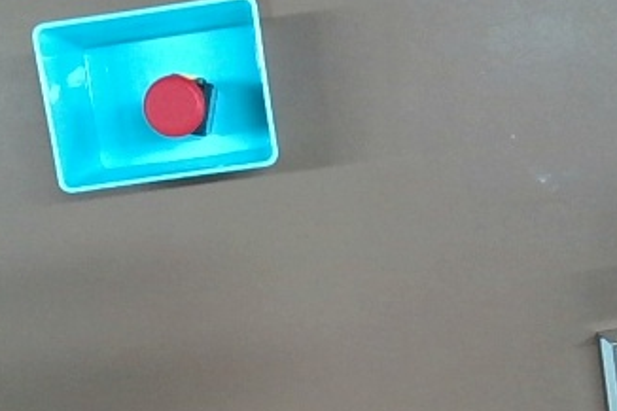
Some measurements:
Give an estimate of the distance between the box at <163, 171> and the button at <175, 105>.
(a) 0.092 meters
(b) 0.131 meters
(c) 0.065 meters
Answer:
(c) 0.065 meters
